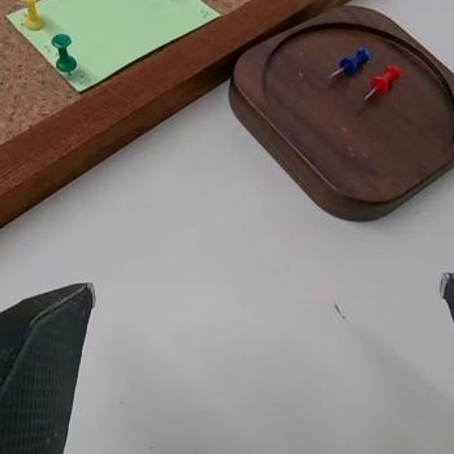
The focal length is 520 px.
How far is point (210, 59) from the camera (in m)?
0.204
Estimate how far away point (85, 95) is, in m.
0.190
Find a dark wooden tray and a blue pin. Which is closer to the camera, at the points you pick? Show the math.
Dark wooden tray: pixel (332, 169), depth ≈ 19.1 cm
Blue pin: pixel (347, 64), depth ≈ 21.2 cm
Depths: 19.1 < 21.2
Answer: dark wooden tray
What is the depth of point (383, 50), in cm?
22.5
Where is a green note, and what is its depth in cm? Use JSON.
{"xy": [113, 18], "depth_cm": 21.1}
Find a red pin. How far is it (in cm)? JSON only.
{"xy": [383, 82], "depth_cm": 21.1}
